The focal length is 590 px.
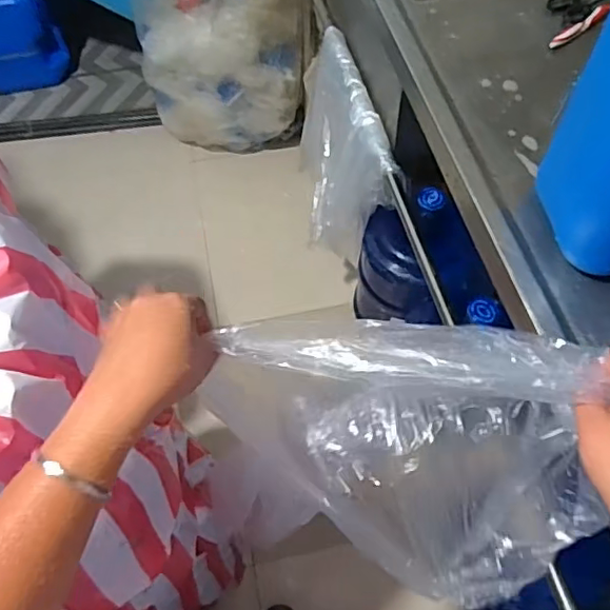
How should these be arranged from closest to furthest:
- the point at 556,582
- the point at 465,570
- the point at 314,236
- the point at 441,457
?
the point at 441,457, the point at 465,570, the point at 556,582, the point at 314,236

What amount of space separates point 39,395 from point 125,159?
1.460 m

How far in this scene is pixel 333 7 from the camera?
4.625ft

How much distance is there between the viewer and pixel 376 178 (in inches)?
45.09

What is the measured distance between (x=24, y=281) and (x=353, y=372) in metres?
0.278

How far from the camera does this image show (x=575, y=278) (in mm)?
642

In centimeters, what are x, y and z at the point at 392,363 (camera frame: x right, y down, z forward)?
(6.4, 4.3, 43.1)

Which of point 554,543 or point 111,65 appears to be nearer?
point 554,543

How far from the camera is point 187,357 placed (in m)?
0.402

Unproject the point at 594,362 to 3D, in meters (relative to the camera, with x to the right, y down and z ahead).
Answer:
(0.210, 0.042, 0.421)

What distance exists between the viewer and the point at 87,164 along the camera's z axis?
173.5 cm

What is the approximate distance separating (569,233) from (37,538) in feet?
1.845

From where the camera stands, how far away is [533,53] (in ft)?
2.713

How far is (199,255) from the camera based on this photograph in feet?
6.019

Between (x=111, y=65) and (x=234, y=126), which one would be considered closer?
(x=234, y=126)

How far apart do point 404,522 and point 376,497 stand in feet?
0.125

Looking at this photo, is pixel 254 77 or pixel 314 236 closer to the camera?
pixel 314 236

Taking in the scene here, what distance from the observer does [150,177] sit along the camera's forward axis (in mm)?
1804

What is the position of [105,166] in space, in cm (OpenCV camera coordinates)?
(-57.9, -40.2, 175.0)

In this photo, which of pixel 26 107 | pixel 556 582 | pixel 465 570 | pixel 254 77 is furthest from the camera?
pixel 26 107

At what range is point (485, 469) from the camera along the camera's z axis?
0.493m

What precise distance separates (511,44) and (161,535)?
0.792 m

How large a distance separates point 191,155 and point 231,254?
1.191 ft
